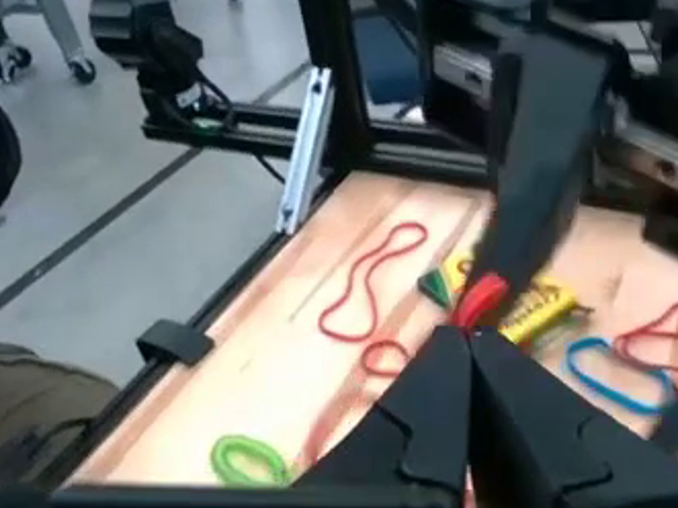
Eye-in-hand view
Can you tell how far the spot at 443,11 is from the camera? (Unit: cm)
19.0 centimeters

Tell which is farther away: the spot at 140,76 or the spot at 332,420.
the spot at 140,76

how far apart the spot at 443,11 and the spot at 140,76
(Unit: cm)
63.0 centimeters

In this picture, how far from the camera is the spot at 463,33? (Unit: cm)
19.2 centimeters

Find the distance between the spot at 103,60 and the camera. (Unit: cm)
359.5 centimeters

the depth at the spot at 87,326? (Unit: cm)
194.1 centimeters

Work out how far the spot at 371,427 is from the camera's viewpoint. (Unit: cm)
7.0 centimeters

